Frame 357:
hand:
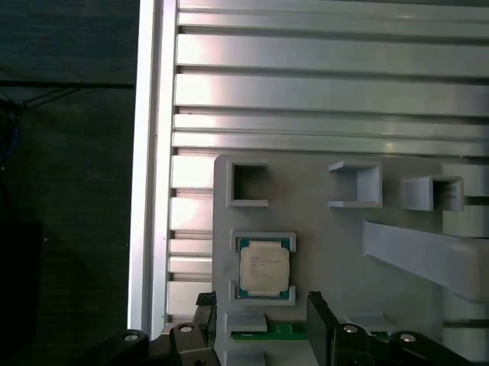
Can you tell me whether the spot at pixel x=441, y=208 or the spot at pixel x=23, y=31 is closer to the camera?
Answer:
the spot at pixel x=441, y=208
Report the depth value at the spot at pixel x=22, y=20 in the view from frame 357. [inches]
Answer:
45.7 inches
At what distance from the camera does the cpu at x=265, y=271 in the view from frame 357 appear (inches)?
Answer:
10.5 inches
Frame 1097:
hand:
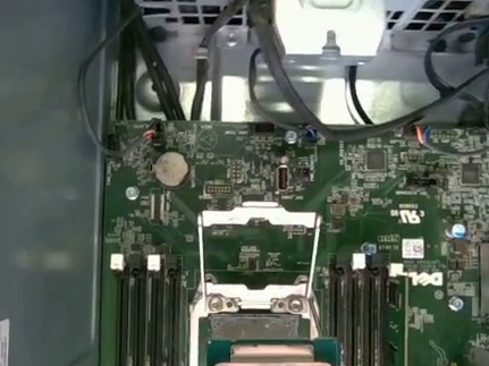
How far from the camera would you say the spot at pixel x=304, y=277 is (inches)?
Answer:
10.4 inches
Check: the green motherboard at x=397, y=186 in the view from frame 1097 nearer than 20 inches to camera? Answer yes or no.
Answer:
yes
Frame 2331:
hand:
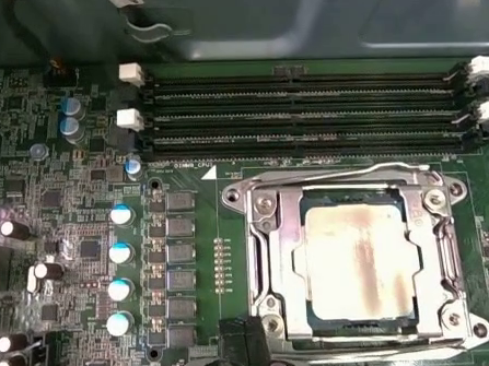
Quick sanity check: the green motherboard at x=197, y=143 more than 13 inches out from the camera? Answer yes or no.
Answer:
no
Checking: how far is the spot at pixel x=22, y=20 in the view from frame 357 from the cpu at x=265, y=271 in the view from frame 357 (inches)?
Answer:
56.8 inches
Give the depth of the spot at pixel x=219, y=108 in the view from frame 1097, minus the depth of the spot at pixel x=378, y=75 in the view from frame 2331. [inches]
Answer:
3.8 inches
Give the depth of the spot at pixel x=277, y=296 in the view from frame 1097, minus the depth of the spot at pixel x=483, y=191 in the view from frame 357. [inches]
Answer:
-1.5 inches
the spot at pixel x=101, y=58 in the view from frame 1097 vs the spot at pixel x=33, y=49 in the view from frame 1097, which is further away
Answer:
the spot at pixel x=101, y=58 in the view from frame 1097
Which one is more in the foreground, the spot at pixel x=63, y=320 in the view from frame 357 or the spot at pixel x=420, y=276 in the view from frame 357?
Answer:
the spot at pixel x=420, y=276 in the view from frame 357
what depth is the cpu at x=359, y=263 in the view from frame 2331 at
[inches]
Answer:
6.7 inches
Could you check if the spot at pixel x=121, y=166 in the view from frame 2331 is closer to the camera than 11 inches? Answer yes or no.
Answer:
yes
